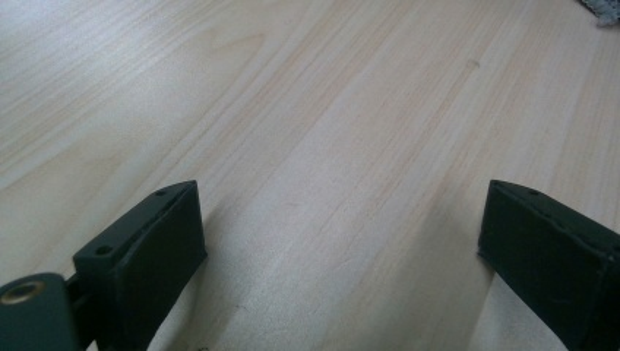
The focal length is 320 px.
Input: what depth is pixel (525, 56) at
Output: 0.140 meters
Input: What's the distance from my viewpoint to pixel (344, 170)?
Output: 0.111 meters
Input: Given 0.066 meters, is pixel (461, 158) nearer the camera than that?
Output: no
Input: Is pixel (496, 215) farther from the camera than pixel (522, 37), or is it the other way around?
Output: pixel (522, 37)
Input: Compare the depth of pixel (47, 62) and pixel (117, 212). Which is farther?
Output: pixel (47, 62)
